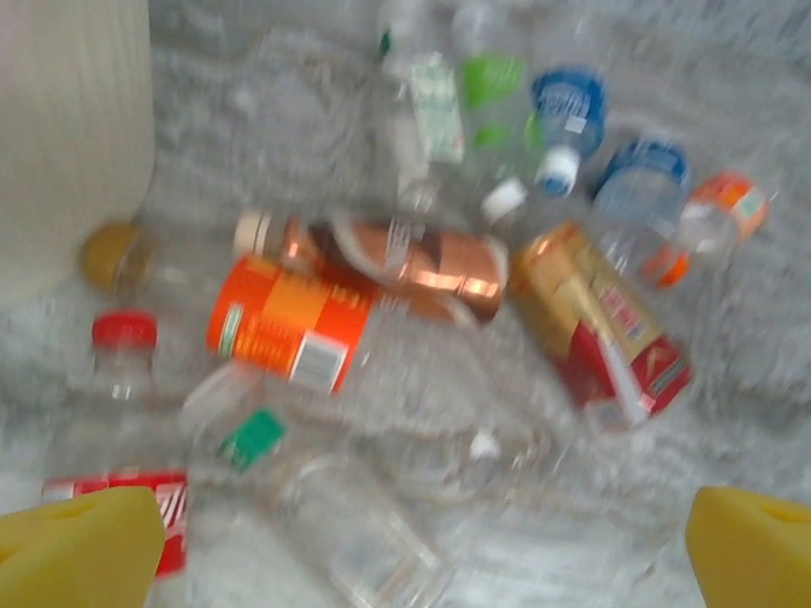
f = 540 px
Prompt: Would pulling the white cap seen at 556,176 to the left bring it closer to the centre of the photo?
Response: yes

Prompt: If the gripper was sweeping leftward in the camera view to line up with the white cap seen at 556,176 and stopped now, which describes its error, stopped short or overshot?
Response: overshot

